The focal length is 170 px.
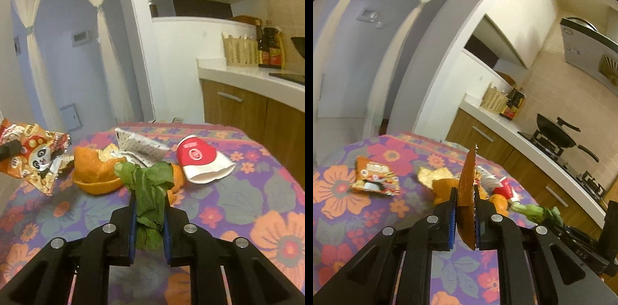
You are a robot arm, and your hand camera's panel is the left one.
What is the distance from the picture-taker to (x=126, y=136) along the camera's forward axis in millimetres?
277

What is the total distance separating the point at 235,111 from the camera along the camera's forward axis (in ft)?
1.885

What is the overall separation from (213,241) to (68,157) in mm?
401

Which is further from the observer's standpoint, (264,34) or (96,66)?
(96,66)

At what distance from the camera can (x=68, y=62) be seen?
1690 mm

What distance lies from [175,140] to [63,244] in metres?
0.336

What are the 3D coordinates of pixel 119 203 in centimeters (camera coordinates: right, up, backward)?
(-5.1, -7.8, -24.6)

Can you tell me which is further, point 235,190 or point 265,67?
point 265,67

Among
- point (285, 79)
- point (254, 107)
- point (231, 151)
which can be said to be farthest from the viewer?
point (254, 107)

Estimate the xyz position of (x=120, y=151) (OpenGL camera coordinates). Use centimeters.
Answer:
(-5.6, 0.2, -28.8)

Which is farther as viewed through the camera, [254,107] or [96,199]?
[254,107]

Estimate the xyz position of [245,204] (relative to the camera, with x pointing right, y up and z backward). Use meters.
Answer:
(0.124, -0.069, -0.194)

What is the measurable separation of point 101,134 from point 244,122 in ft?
1.626

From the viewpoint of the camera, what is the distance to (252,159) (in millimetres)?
264

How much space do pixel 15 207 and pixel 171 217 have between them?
0.376 meters

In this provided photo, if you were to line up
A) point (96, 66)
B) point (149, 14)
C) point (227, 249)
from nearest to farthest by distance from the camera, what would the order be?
point (227, 249) < point (149, 14) < point (96, 66)

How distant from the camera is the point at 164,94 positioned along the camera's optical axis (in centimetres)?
73.4

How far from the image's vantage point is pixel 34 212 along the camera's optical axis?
25.4 cm

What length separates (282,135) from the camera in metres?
0.380

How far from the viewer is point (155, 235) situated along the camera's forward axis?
0.097 m

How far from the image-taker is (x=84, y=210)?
0.801 feet

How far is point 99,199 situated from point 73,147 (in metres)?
0.277

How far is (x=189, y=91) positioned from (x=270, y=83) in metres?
0.441
